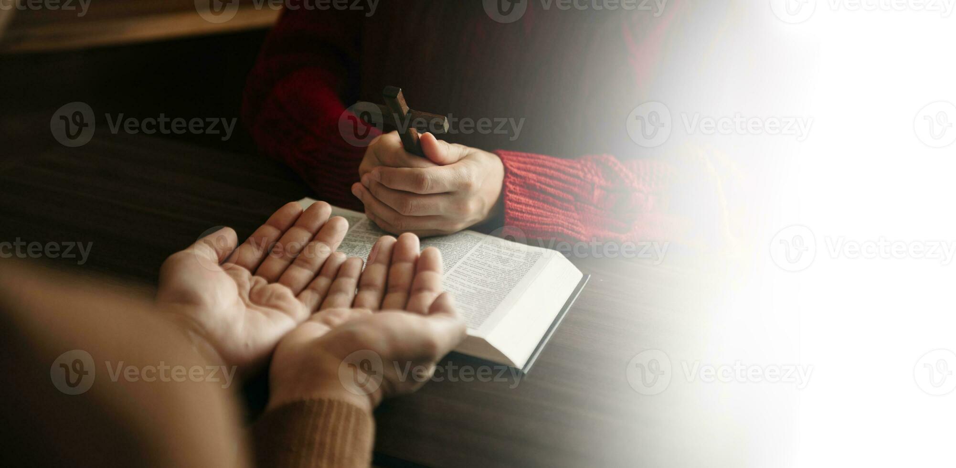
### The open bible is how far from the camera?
Relative to the camera, the open bible sits at a depth of 571 mm.

